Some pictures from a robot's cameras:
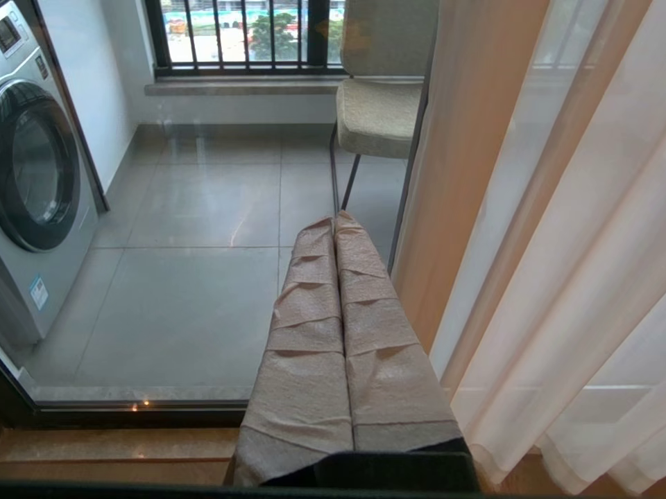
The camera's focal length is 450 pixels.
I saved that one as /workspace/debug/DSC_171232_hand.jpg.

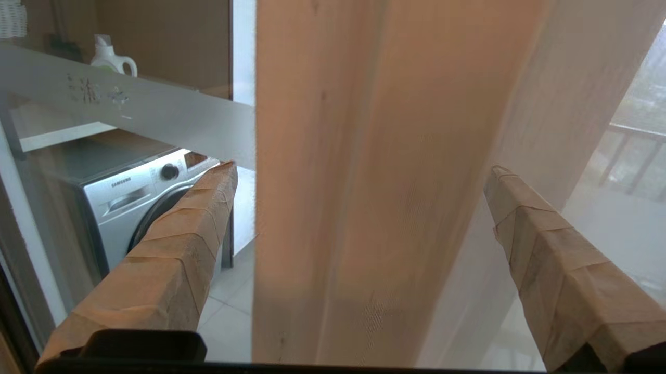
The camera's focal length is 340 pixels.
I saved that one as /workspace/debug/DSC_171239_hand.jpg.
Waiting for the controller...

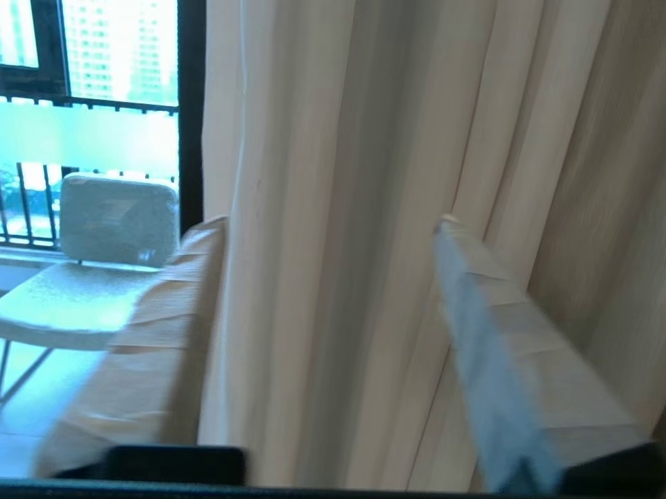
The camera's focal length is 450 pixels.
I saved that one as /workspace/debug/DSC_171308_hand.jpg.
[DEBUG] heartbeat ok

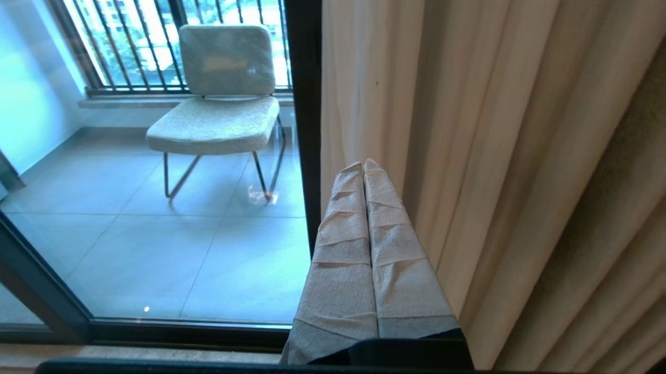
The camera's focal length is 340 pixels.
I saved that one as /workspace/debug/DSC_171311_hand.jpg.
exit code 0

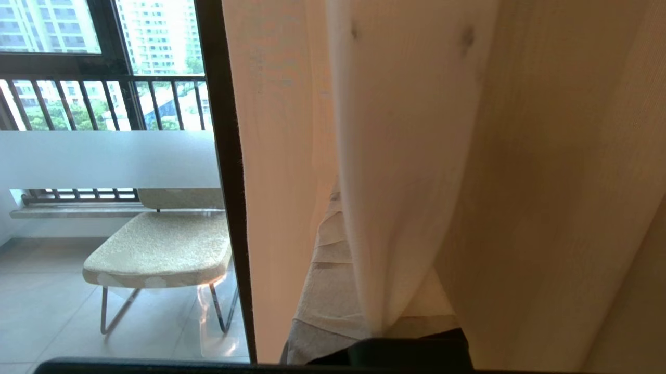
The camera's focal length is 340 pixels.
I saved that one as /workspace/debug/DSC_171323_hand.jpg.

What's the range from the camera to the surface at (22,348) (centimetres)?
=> 147
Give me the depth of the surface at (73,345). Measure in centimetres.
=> 149
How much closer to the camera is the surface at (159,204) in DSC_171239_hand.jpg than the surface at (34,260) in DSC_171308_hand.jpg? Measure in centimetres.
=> 80
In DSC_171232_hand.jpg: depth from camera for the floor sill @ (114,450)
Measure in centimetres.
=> 111
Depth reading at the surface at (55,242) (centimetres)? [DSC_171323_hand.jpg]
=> 199
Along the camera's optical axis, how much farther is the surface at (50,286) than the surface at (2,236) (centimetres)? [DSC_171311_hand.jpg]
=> 15
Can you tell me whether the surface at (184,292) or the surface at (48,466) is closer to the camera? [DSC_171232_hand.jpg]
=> surface at (48,466)
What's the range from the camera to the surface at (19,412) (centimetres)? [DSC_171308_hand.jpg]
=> 155
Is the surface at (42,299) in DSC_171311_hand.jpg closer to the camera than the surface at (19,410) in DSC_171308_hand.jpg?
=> Yes
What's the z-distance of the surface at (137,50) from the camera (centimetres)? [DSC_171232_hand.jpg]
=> 184
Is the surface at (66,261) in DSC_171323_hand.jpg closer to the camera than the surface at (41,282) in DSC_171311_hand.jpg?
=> No
